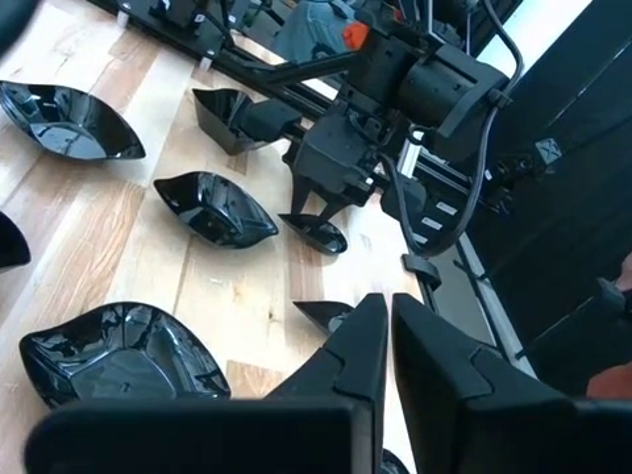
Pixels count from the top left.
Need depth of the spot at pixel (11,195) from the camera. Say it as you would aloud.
Thirty-one centimetres
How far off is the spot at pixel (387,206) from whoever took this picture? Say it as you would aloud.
Forty centimetres
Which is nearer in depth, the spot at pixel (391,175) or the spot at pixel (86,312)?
The spot at pixel (86,312)
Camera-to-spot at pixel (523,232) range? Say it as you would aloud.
Two hundred thirty-six centimetres
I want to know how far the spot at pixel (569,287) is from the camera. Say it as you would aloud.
Two hundred two centimetres
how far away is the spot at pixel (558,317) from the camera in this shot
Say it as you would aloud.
Two hundred two centimetres
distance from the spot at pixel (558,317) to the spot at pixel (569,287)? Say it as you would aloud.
Sixteen centimetres
